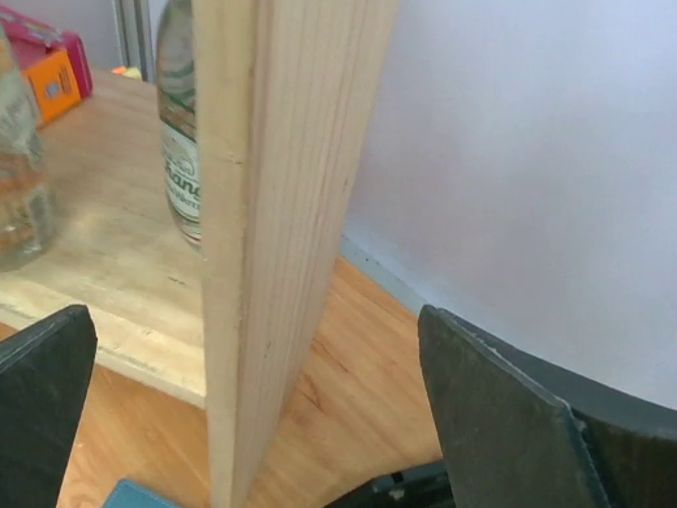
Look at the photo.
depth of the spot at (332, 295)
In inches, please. 22.0 in
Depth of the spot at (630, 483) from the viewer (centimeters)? 7.0 cm
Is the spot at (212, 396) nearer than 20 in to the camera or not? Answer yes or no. yes
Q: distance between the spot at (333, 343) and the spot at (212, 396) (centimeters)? 29.6 cm
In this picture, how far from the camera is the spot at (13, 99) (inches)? 8.4 in
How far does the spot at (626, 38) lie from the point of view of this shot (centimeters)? 33.8 cm
